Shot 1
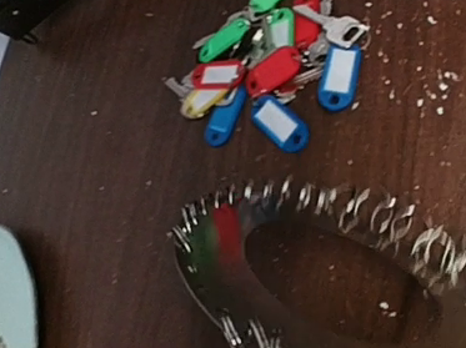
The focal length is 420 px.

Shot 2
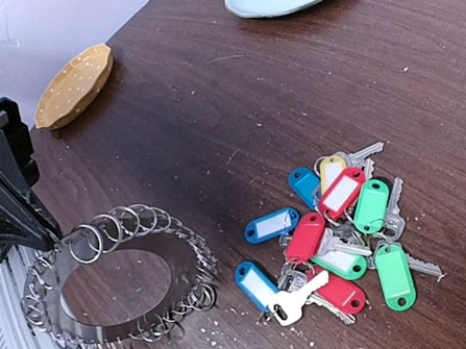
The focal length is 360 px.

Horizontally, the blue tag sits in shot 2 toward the right.
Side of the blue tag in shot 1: right.
